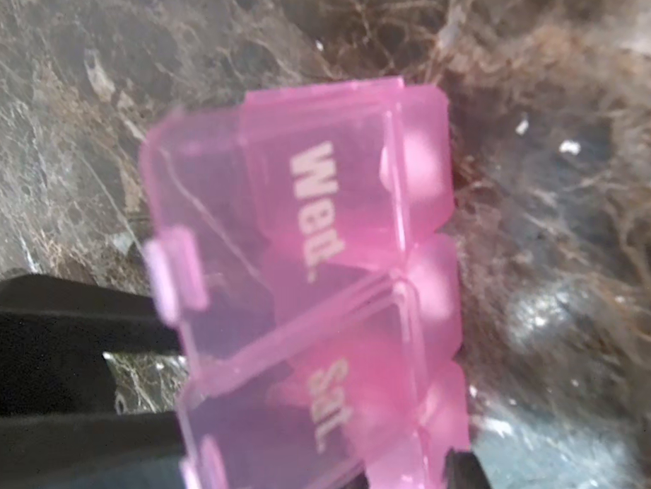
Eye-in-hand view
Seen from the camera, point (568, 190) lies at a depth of 80mm.
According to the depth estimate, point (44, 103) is 197mm from the camera.
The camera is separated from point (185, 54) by 136mm.
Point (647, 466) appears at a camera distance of 87mm.
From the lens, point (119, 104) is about 165mm away.
